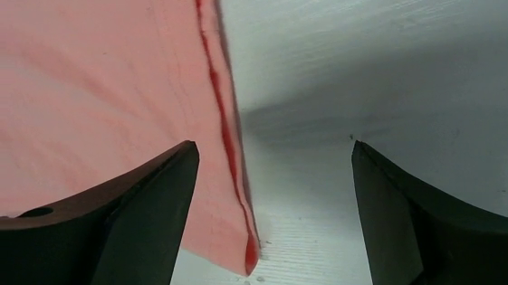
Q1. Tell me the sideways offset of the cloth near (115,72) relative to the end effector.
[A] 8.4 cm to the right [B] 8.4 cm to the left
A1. [B]

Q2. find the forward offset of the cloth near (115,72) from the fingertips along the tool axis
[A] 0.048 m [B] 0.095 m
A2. [A]

